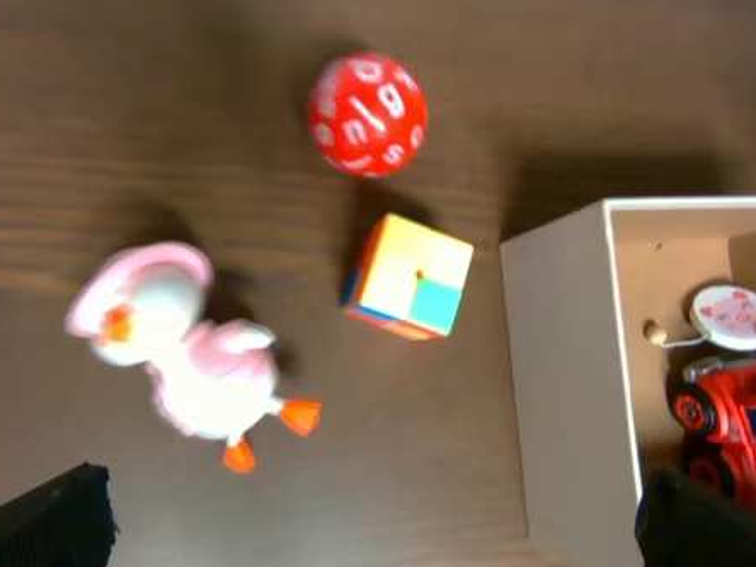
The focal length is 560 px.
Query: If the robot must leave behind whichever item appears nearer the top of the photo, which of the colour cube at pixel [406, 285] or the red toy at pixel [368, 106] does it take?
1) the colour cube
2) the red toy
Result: 1) the colour cube
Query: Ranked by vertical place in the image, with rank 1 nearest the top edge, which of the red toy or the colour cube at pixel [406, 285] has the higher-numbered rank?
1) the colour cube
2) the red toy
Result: 1) the colour cube
